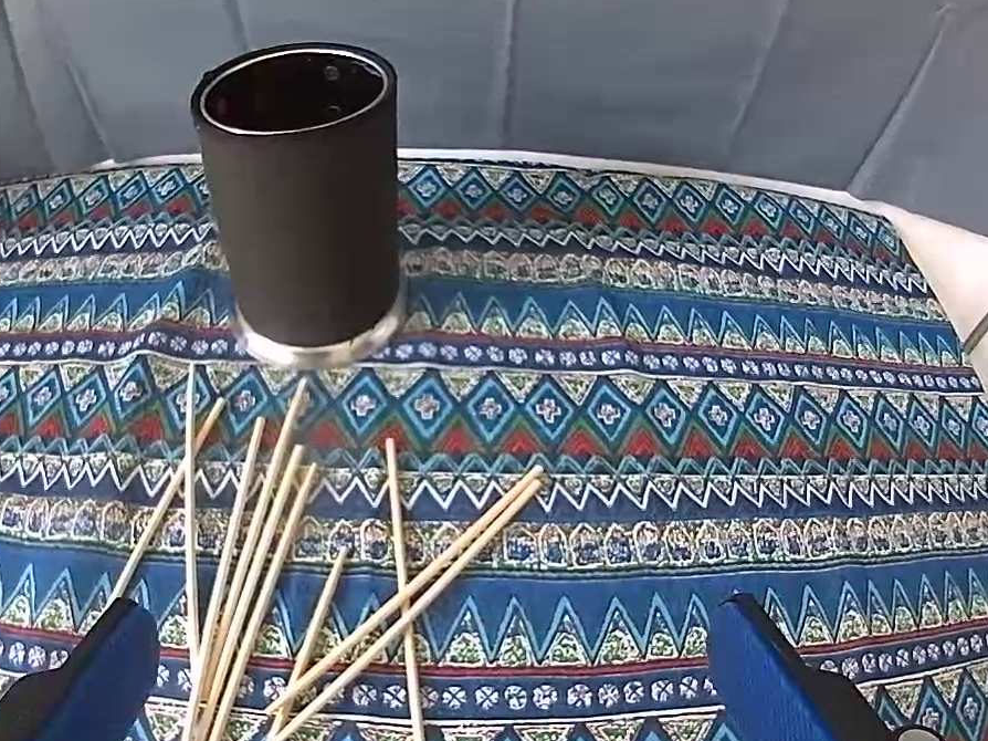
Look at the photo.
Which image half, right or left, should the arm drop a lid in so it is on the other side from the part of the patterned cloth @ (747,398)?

Left

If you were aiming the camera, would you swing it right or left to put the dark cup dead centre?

Left

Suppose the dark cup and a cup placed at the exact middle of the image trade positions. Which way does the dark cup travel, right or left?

Right

